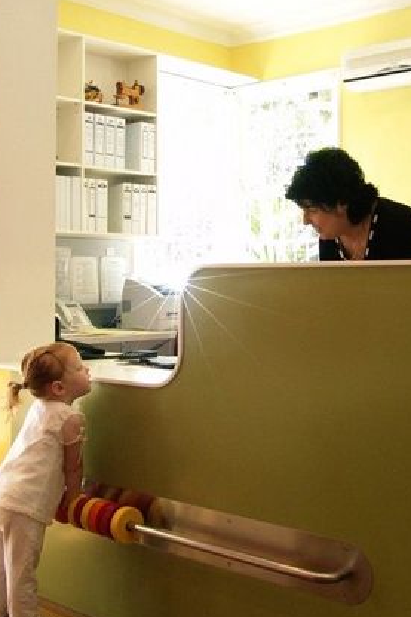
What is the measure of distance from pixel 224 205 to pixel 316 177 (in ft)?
12.5

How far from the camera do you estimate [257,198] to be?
20.5 feet

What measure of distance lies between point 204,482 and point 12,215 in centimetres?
125

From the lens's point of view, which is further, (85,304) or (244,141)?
(244,141)

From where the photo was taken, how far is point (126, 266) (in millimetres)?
5400

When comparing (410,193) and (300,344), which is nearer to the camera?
(300,344)

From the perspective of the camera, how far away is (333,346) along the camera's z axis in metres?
2.13

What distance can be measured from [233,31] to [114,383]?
13.5 ft

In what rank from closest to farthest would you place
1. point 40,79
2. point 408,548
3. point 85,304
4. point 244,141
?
point 408,548 < point 40,79 < point 85,304 < point 244,141

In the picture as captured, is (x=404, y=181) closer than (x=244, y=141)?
Yes

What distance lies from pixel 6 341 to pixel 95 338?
34.2 inches

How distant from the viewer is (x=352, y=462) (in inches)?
82.6

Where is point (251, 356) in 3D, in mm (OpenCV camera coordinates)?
(117, 122, 2303)

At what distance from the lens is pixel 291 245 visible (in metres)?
6.02

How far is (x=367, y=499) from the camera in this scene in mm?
2073

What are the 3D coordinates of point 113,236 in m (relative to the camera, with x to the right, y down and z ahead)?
(-0.52, -0.41, 5.06)

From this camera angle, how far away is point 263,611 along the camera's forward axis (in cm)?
227

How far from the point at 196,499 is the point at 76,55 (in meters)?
3.09

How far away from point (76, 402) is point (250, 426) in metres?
0.70

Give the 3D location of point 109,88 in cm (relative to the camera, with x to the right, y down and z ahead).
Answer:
(-58, -133, 534)

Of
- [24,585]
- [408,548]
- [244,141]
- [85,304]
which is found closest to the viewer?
[408,548]

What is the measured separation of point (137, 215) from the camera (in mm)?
5207

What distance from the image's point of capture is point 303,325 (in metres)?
2.19
